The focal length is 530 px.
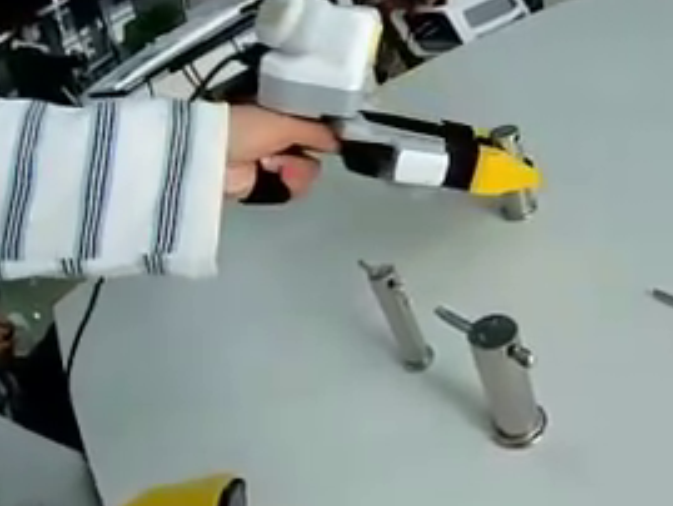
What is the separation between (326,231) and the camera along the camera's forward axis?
0.435 meters

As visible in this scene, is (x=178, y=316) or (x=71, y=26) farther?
(x=71, y=26)

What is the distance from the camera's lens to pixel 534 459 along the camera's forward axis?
205 mm

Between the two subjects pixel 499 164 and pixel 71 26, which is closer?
pixel 499 164

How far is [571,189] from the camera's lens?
35.8 centimetres

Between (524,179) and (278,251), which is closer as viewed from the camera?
(524,179)

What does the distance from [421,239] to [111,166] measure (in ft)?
0.710

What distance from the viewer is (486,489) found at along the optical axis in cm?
20.4

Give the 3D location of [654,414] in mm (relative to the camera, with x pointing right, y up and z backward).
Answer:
(135, -73, -194)

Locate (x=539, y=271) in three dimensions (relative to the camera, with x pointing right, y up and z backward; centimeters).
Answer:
(12.1, -1.1, -30.1)

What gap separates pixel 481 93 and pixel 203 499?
0.563 m

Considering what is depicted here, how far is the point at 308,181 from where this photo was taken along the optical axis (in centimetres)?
34.3

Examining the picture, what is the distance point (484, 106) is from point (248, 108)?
322 millimetres

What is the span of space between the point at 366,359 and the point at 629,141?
283mm

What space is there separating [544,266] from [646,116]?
0.229m

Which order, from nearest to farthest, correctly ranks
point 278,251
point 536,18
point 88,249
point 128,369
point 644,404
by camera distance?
point 644,404
point 88,249
point 128,369
point 278,251
point 536,18

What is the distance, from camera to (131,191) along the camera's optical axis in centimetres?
28.3

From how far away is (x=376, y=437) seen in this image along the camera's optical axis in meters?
0.251

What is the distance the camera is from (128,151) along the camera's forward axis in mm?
282

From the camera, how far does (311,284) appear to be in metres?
0.382

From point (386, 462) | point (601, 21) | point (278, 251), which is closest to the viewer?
point (386, 462)

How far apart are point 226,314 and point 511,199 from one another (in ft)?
0.731

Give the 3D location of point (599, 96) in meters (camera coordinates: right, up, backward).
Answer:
(0.260, 0.164, -0.476)
